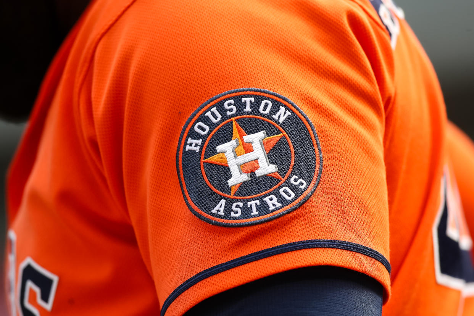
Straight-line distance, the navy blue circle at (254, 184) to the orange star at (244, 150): 2 centimeters.
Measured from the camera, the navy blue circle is 43 centimeters away.
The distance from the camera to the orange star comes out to 43 centimeters.
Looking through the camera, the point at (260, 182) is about 43 centimeters away.
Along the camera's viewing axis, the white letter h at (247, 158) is 43 centimeters out.
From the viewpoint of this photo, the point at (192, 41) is 46 centimeters away.
